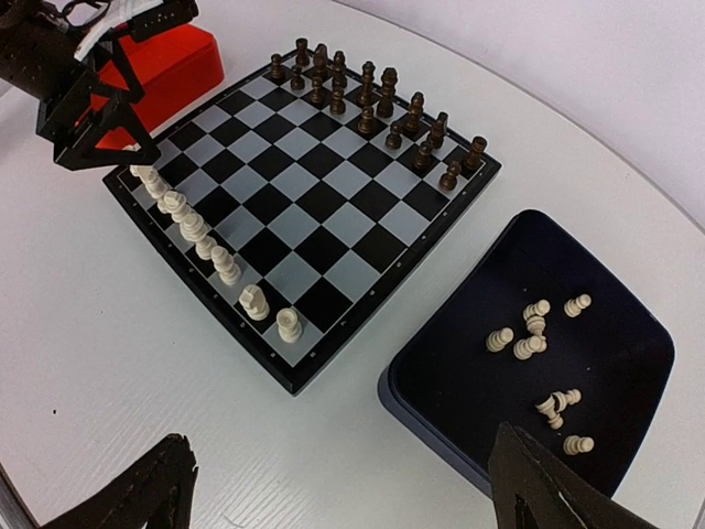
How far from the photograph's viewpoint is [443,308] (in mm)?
235

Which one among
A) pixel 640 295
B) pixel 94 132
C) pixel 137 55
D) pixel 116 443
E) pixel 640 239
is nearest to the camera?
pixel 94 132

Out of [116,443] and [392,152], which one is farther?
[392,152]

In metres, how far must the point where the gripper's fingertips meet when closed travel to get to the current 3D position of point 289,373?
0.165

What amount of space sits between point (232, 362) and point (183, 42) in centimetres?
41.5

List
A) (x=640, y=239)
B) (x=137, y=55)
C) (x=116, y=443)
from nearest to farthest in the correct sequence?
(x=116, y=443) → (x=640, y=239) → (x=137, y=55)

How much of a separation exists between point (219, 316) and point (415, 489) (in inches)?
7.49

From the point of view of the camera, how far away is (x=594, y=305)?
27.4 cm

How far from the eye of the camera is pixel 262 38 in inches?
17.65

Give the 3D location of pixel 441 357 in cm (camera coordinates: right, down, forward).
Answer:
(7.3, 7.0, 27.5)

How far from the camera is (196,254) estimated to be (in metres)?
0.287

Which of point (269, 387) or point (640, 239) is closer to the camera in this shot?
point (269, 387)

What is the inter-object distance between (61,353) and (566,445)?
425mm

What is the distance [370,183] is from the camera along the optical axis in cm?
32.3

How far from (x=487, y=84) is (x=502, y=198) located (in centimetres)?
18.6

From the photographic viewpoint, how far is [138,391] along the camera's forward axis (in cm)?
25.3

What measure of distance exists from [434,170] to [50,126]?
0.319 metres

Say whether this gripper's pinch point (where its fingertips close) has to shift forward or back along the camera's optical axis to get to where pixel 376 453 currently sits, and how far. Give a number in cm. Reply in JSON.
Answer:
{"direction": "forward", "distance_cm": 15.1}

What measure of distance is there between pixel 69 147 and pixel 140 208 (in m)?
0.104

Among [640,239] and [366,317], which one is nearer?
[366,317]

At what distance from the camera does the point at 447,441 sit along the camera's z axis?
0.658 ft

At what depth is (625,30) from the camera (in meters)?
0.294

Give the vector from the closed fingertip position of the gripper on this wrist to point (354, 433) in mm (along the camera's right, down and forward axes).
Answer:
(8, 67, 157)

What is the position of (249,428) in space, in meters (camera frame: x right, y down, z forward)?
(-0.068, 0.117, 0.248)

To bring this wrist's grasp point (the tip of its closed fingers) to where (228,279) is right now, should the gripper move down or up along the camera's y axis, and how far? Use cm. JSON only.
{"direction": "up", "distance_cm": 4.1}

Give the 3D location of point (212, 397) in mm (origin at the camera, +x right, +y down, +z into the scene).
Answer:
(-97, 97, 256)

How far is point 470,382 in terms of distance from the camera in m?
0.267
